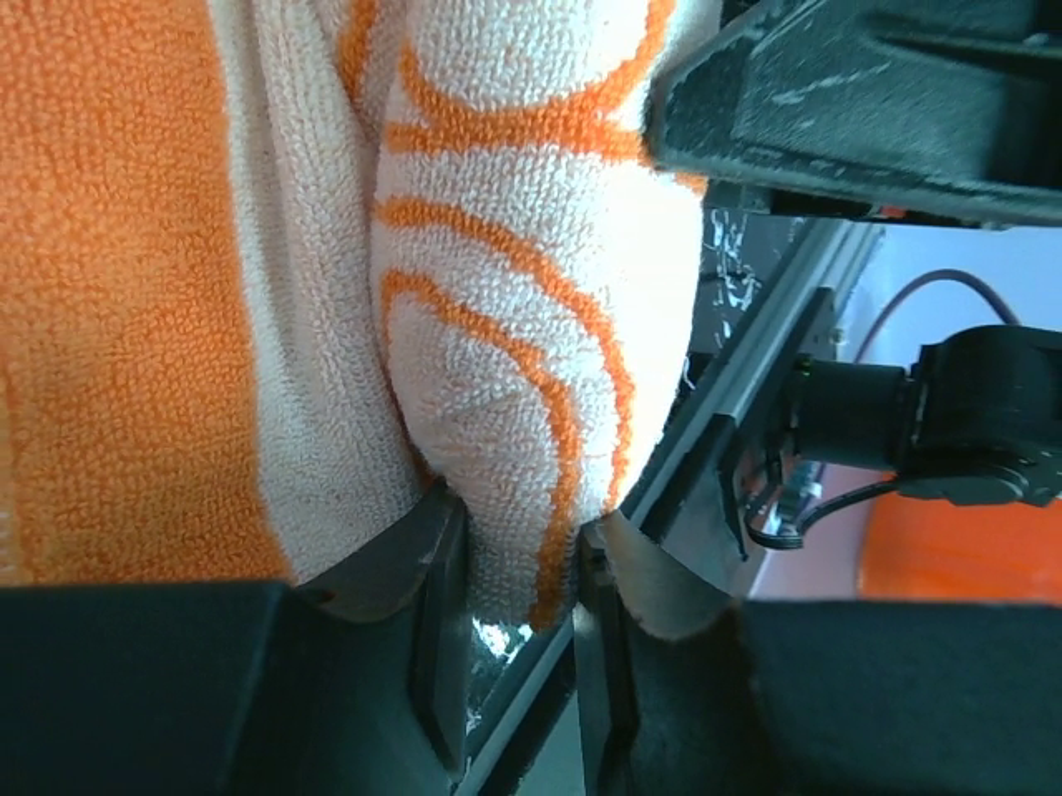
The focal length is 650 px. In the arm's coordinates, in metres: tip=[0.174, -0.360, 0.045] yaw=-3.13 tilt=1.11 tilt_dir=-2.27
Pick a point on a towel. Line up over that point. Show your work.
Towel: at (329, 247)
Going straight down, the gripper lands at: (431, 468)
Error right in the picture ≈ -0.040 m
Error up in the picture ≈ 0.050 m
Picture right, in the arm's axes = (cos(yaw), sin(yaw)) = (cos(-3.13), sin(-3.13)) = (-1.000, -0.012)
Picture up, in the arm's axes = (-sin(yaw), cos(yaw)) = (0.012, -1.000)
Move = error right × picture right + error up × picture up = -0.040 × (-1.000, -0.012) + 0.050 × (0.012, -1.000) = (0.041, -0.050) m
Goal = tip + move = (0.174, -0.360) + (0.041, -0.050) = (0.215, -0.410) m
Distance to move = √(0.041² + (-0.050)²) = 0.065 m
Lined up before the move (within 0.02 m)? 0.065 ≥ 0.02, so no
